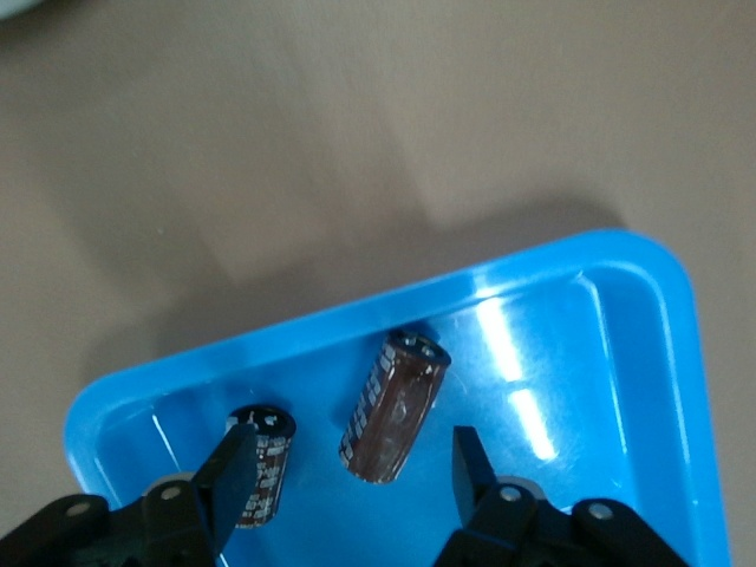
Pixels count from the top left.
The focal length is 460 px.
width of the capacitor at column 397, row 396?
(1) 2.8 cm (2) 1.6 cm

1

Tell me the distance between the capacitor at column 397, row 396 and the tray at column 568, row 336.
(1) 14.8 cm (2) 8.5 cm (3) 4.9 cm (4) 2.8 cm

2

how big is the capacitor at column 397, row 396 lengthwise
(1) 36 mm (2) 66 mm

2

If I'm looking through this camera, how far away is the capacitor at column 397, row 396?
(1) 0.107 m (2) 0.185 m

2

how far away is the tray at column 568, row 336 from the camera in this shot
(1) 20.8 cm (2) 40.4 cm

1

